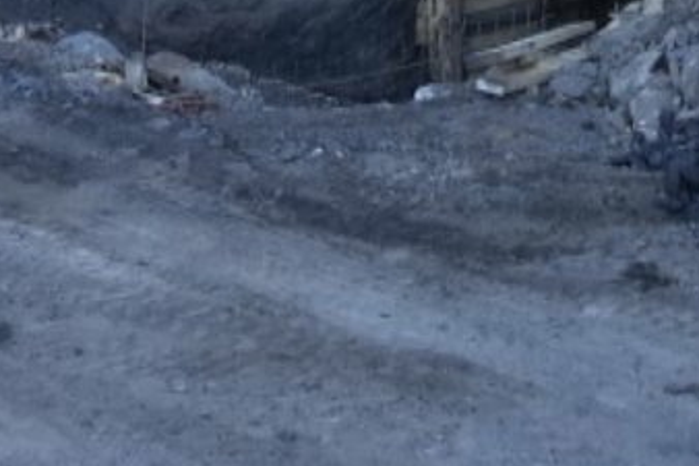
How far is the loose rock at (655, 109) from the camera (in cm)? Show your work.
Edge pixels: (653, 79), (652, 141)
True span ≈ 34.4 cm
Span in the image = sqrt((653 - 652)^2 + (141 - 79)^2) = 62 px
Focal length ≈ 1770 px
Depth = focal length * true span / span in the image = 1770 * 34.4 / 62 = 982.1 cm
